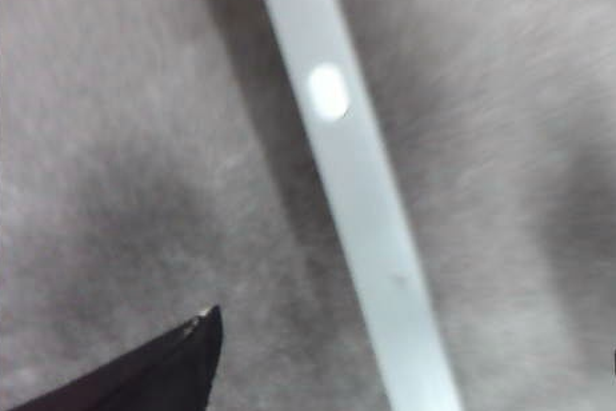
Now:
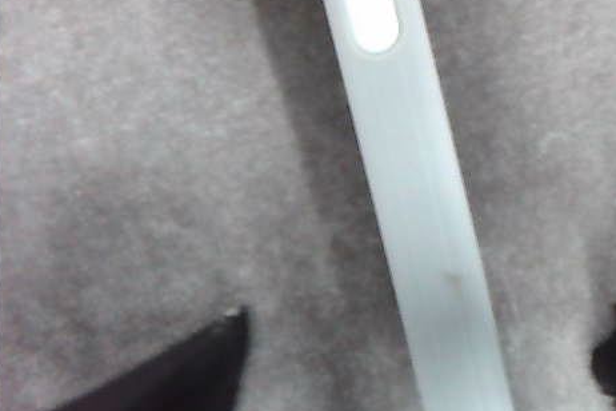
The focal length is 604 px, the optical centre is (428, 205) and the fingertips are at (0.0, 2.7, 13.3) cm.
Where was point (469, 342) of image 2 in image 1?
[416, 328]
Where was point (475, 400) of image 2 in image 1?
[422, 370]
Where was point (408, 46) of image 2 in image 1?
[357, 114]
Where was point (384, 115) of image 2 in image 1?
[342, 164]
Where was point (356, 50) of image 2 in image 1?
[319, 120]
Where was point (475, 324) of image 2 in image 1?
[419, 314]
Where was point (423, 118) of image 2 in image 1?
[371, 164]
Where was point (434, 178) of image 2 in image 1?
[381, 207]
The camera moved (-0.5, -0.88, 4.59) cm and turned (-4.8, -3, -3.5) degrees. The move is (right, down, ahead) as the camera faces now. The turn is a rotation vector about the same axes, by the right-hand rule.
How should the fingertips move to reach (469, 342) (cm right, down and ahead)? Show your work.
In image 1: (416, 328)
Lens distortion: small
With the camera's turn undone = (416, 328) rotated by (4.8, 3, 3.5) degrees = (442, 276)
Disparity in y = 276 − 342 = -66 px
Pixels from centre = 276 − 205 = 71 px
Depth = (focal length × move down − pixels from centre × move ahead) / disparity = (604 × (-0.88) − 71 × 4.59) / (-66) = (-531.52 − 325.89) / (-66) = -857.41 / (-66) = 13.0 cm
Right of the camera = (x − centre x) × depth / focal length = (469 − 428) × 13.0 / 604 = 0.9 cm
Down from the camera = (y − centre y) × depth / focal length = (342 − 205) × 13.0 / 604 = 2.9 cm
From the fingertips = (right, down, depth) − fingertips = (0.9, 2.9, 13.0) − (0.0, 2.7, 13.3) = (0.9, 0.2, -0.3) cm
If I closed now, would that point be between the fingertips? yes
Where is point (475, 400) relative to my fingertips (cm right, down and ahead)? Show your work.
In image 1: (422, 370)
Lens distortion: small
With the camera's turn undone = (422, 370) rotated by (4.8, 3, 3.5) degrees = (445, 317)
Disparity in y = 317 − 400 = -83 px
Pixels from centre = 317 − 205 = 112 px
Depth = (focal length × move down − pixels from centre × move ahead) / disparity = (604 × (-0.88) − 112 × 4.59) / (-83) = (-531.52 − 514.08) / (-83) = -1045.6 / (-83) = 12.6 cm
Right of the camera = (x − centre x) × depth / focal length = (475 − 428) × 12.6 / 604 = 1.0 cm
Down from the camera = (y − centre y) × depth / focal length = (400 − 205) × 12.6 / 604 = 4.1 cm
From the fingertips = (right, down, depth) − fingertips = (1.0, 4.1, 12.6) − (0.0, 2.7, 13.3) = (1.0, 1.4, -0.7) cm
If I closed now, would that point be between the fingertips? maybe
